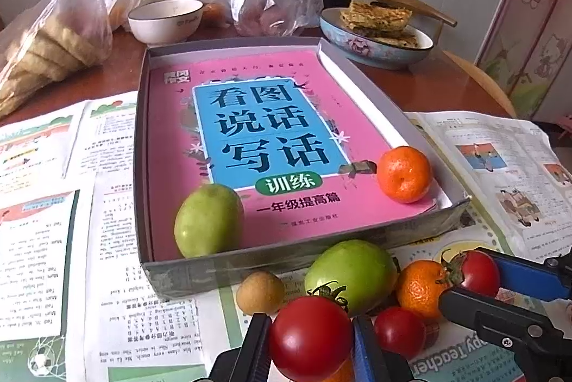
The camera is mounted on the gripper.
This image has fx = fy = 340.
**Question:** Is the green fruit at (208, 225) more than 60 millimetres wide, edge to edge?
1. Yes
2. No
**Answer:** 2

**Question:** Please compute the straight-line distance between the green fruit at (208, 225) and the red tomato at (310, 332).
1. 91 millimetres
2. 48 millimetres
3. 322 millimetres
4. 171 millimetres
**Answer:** 1

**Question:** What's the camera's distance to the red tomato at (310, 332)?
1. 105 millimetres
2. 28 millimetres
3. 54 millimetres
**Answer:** 1

